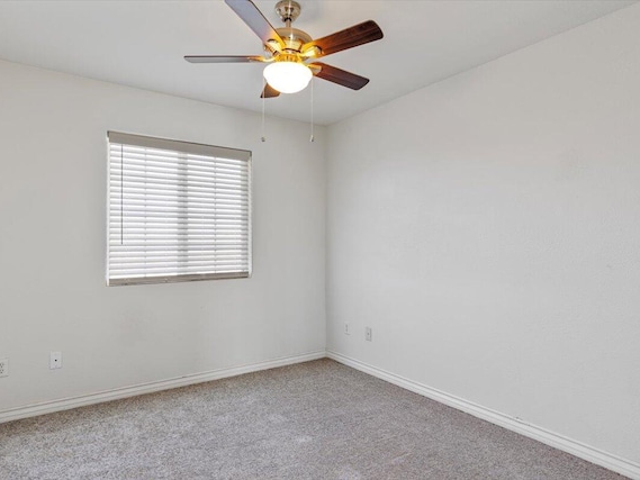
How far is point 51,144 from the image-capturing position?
2908 millimetres

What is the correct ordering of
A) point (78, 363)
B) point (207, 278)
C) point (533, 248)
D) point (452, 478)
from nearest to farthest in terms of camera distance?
1. point (452, 478)
2. point (533, 248)
3. point (78, 363)
4. point (207, 278)

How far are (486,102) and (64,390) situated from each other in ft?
12.1

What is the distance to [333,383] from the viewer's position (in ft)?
11.4

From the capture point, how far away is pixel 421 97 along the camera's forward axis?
328 cm

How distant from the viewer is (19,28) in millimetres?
2335

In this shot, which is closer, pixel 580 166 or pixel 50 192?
pixel 580 166

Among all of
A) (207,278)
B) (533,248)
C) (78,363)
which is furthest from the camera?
(207,278)

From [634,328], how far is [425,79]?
6.96 feet

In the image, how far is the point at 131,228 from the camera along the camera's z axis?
3206 millimetres

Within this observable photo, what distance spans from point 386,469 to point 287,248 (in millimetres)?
2318

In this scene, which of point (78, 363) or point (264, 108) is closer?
point (78, 363)

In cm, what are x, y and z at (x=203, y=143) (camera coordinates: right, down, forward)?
(-104, -86, 355)

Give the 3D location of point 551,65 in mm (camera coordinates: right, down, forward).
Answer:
(1405, -1057, 2439)

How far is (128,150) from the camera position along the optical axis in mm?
3198

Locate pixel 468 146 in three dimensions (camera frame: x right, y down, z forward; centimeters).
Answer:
(108, -68, 293)

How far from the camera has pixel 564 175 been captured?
7.86ft

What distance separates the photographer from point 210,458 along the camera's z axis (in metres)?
2.28

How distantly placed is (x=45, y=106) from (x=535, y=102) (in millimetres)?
3362

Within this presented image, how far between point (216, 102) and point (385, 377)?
2.87 m

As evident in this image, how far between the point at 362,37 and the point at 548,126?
1372 mm

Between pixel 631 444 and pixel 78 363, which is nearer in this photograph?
pixel 631 444

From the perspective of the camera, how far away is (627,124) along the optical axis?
7.02 feet
